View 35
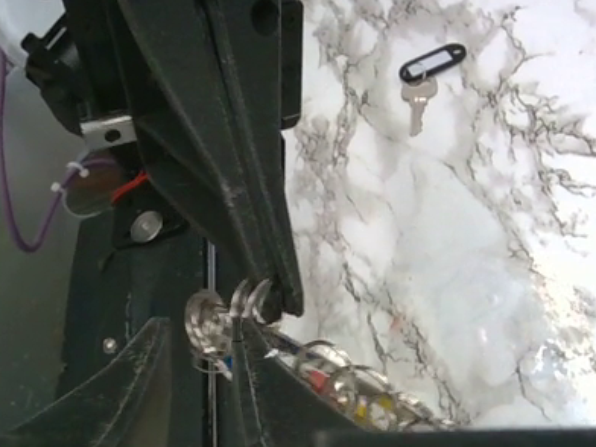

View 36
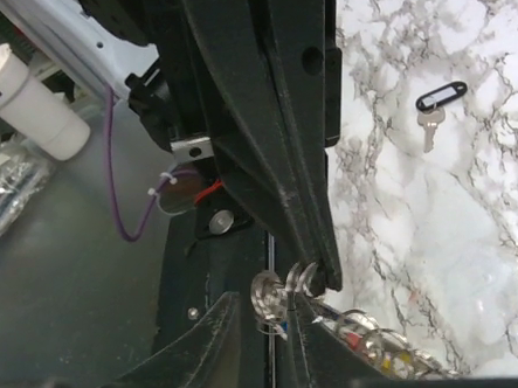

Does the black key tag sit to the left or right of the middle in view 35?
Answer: Right.
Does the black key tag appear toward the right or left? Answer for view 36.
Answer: Right.
